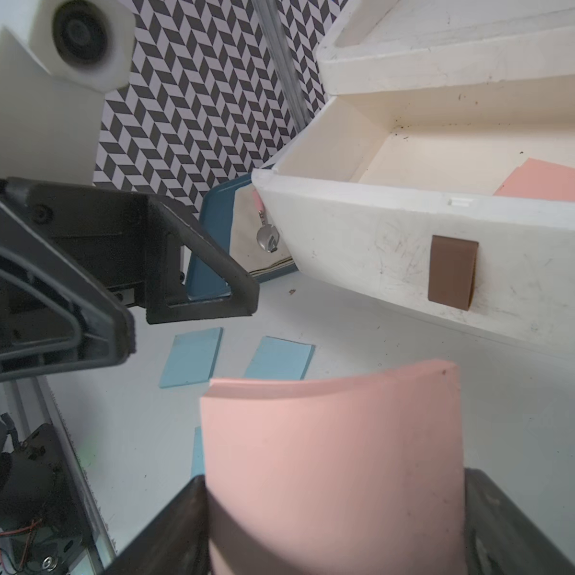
the pink sticky note seen at (540,180) offset left or right of the gripper: Right by 133 mm
the pink sticky note seen at (540,180) above/below tool axis (wrist cam): Up by 62 mm
fingers to the pink sticky note seen at (540,180) forward along the tool axis: 143 mm
